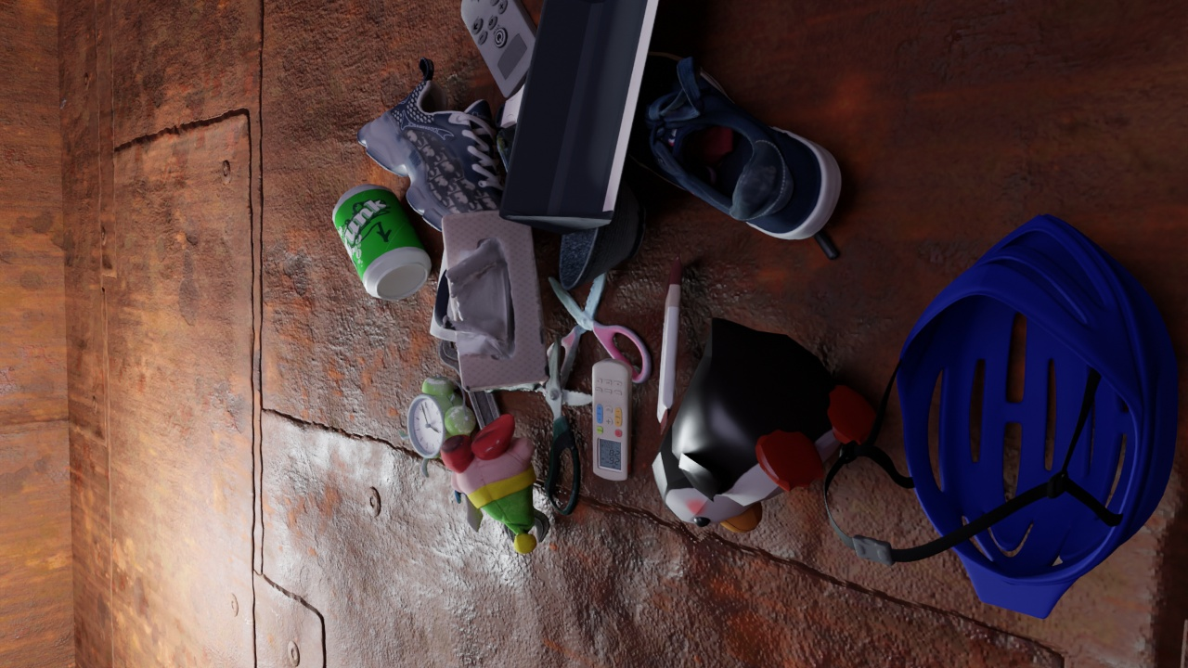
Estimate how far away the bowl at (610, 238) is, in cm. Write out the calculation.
Edges: (557, 278), (641, 206)
Physical size across the view ≈ 10.4 cm
Size in the image = √((641 − 557)² + (278 − 206)²) = 111 px
Focal length ≈ 850 px
Distance from the camera = focal length × physical size / size in the image = 850 × 10.4 / 111 = 79.6 cm
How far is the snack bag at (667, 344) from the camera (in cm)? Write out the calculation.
Edges: (675, 262), (664, 426)
Physical size across the view ≈ 14.6 cm
Size in the image = √((675 − 664)² + (426 − 262)²) = 164 px
Distance from the camera = focal length × physical size / size in the image = 850 × 14.6 / 164 = 75.7 cm
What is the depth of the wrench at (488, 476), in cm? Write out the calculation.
Edges: (480, 428), (527, 553)
Physical size across the view ≈ 15.4 cm
Size in the image = √((527 − 480)² + (553 − 428)²) = 134 px
Distance from the camera = focal length × physical size / size in the image = 850 × 15.4 / 134 = 97.7 cm
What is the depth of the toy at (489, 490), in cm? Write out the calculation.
Edges: (477, 432), (530, 552)
Physical size across the view ≈ 14.2 cm
Size in the image = √((530 − 477)² + (552 − 432)²) = 131 px
Distance from the camera = focal length × physical size / size in the image = 850 × 14.2 / 131 = 92.1 cm
